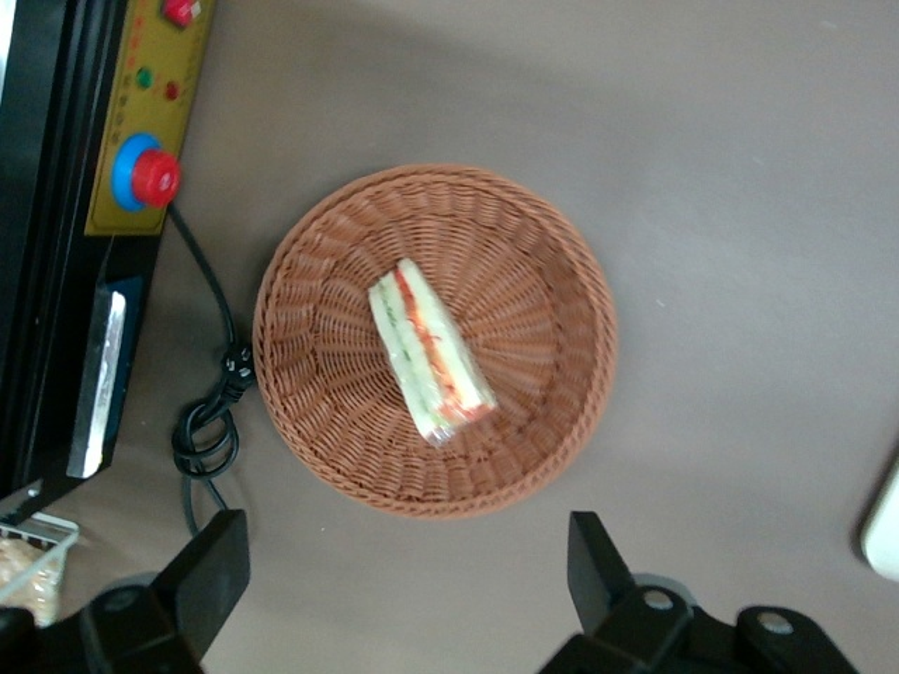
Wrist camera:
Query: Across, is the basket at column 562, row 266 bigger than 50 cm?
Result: no
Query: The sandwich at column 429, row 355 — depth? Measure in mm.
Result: 397 mm or so.
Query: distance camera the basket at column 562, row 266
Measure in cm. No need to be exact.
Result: Estimated at 44 cm.
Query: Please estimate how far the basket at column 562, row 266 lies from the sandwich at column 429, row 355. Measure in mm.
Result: 134 mm or so.
